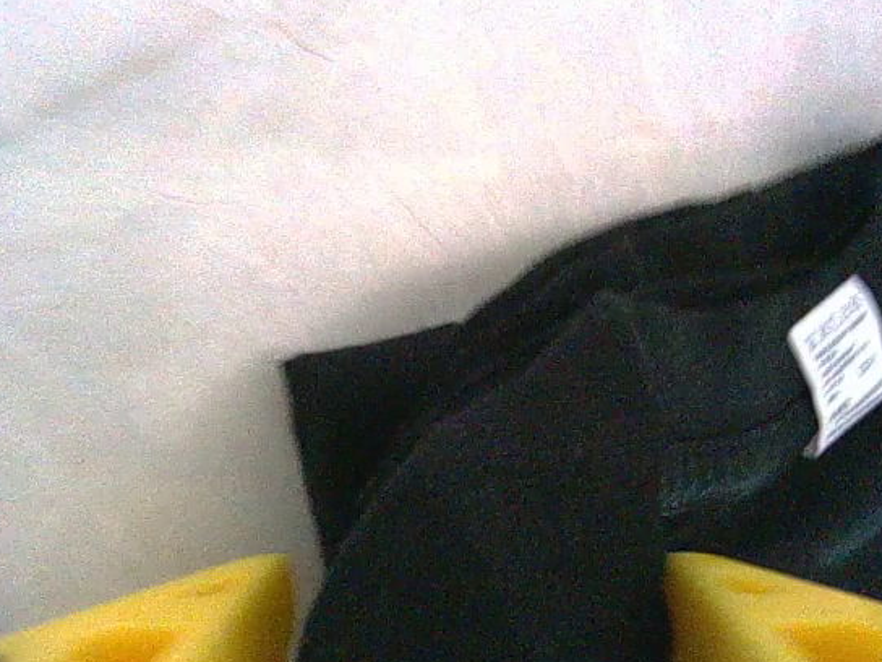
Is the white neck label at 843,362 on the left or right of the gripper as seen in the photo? Right
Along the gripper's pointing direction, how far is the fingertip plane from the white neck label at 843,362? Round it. About 4 cm
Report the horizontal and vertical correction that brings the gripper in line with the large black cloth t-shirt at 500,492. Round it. 0 cm to the right / 2 cm up
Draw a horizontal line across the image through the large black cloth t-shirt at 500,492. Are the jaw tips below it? Yes
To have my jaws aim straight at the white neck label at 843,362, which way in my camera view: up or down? Up
